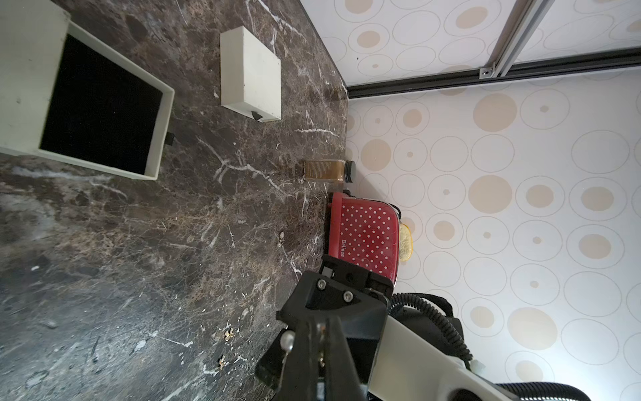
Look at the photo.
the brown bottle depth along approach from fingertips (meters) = 0.379
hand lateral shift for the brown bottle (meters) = 0.010 to the right
